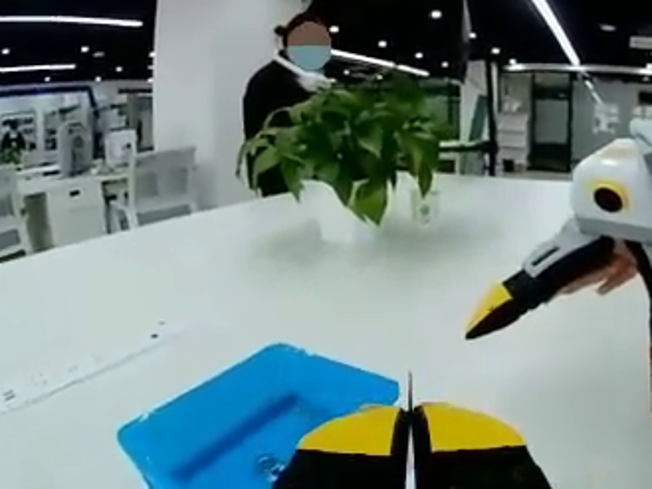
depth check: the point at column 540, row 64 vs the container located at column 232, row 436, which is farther the point at column 540, row 64
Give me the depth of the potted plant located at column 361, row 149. 69.1 centimetres
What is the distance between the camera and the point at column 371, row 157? 69.2 centimetres
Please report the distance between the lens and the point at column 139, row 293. 59.4 centimetres
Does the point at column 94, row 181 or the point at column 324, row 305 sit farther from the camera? the point at column 94, row 181
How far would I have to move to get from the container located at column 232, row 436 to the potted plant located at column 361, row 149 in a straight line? 51.8 centimetres
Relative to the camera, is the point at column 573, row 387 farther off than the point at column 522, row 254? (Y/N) N
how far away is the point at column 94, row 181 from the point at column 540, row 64 560.0 centimetres
